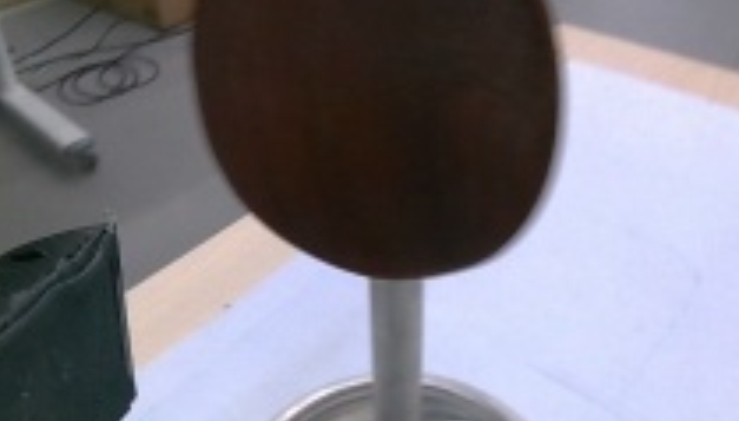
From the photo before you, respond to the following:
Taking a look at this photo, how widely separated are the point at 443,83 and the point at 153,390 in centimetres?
28.6

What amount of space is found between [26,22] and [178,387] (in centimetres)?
227.1

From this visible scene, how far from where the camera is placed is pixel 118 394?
0.090 metres

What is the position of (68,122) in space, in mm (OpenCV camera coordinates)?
(-671, -198, 1738)

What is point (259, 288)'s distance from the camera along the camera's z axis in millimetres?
451

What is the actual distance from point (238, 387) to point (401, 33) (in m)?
0.273

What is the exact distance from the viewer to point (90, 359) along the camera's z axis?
8.4cm

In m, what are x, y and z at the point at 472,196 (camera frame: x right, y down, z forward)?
(0.024, -0.003, 0.178)

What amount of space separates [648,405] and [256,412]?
0.194 meters

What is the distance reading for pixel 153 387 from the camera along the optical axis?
39.4cm

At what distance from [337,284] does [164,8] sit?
78.94 inches

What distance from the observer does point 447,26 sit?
159 mm

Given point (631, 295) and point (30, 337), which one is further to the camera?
point (631, 295)

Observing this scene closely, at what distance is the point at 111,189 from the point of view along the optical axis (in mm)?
1643

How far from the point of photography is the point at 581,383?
15.22 inches

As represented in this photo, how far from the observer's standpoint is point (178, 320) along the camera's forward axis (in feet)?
1.418

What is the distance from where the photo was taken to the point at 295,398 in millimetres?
384

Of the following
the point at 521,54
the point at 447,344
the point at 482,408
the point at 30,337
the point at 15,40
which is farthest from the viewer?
the point at 15,40

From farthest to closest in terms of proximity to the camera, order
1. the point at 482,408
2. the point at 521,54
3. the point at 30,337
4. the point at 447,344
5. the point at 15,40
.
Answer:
the point at 15,40
the point at 447,344
the point at 482,408
the point at 521,54
the point at 30,337

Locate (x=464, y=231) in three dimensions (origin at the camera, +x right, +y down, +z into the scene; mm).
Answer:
(23, 5, 184)

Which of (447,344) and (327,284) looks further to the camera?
(327,284)

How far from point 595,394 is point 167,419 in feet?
0.697

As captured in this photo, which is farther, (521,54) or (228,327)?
(228,327)
